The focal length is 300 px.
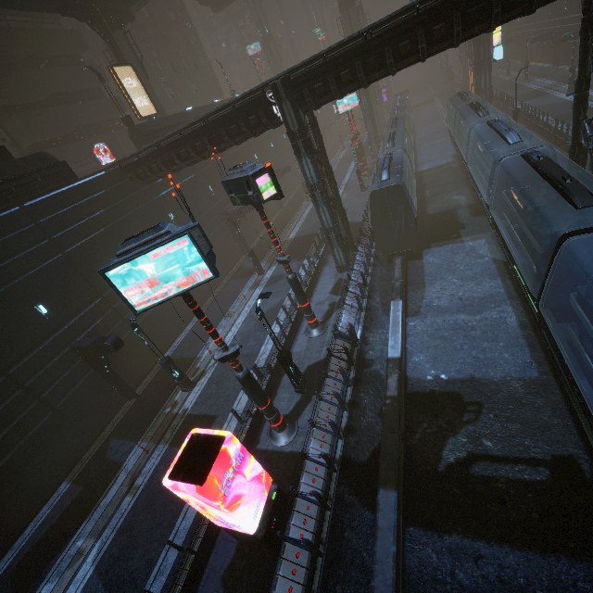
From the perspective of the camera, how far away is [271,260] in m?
27.9

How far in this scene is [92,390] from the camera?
17328 millimetres

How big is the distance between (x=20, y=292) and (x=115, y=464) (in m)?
9.86

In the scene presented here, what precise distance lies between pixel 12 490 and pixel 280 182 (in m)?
39.8

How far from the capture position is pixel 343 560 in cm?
908

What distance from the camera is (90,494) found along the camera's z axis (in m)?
14.1

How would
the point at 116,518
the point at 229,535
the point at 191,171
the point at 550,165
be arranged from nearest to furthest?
the point at 229,535, the point at 550,165, the point at 116,518, the point at 191,171

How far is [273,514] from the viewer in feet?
30.8

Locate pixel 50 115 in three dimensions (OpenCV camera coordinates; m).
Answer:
(-22.28, -16.41, 26.86)

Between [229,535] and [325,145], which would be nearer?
[229,535]

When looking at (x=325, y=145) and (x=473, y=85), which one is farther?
(x=325, y=145)

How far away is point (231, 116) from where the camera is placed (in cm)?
1630

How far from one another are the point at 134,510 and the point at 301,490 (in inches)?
310

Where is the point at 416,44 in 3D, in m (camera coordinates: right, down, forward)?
(5.12, -10.73, 12.65)

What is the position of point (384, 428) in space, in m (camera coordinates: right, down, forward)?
(3.43, 5.17, 11.60)

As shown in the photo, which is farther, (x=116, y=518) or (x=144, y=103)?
(x=144, y=103)

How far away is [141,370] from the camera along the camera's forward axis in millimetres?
20188

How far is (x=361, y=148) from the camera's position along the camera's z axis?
3734cm

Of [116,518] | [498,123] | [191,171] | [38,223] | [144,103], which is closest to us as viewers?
[116,518]

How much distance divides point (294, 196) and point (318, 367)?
34.1 m

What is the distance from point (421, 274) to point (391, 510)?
1405 centimetres

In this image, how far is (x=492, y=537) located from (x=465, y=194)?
25.6m

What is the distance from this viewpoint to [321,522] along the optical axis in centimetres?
943
